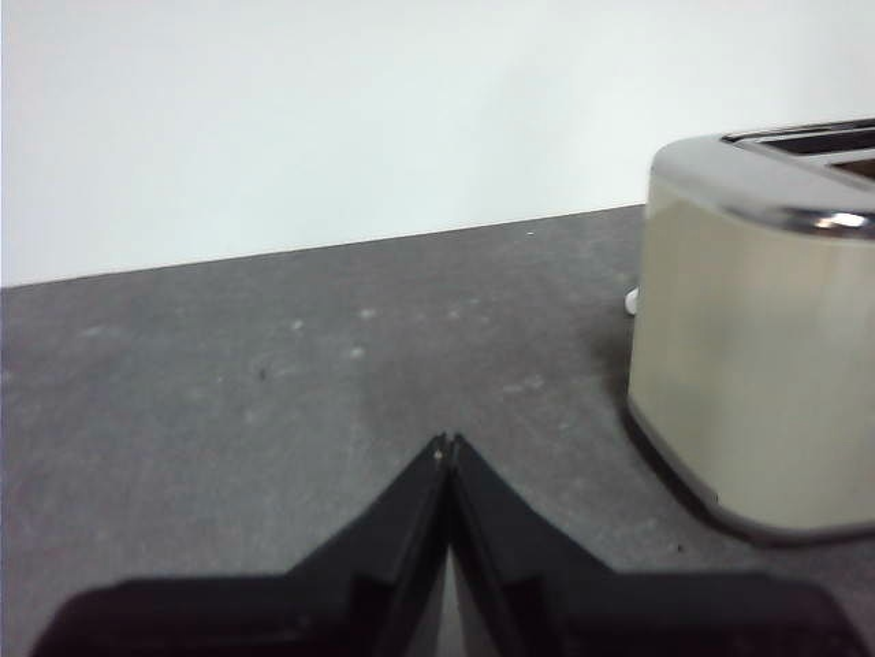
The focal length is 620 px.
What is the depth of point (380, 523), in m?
0.092
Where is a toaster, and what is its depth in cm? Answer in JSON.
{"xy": [752, 375], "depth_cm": 27.8}
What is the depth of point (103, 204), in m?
0.675
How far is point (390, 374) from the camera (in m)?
0.491
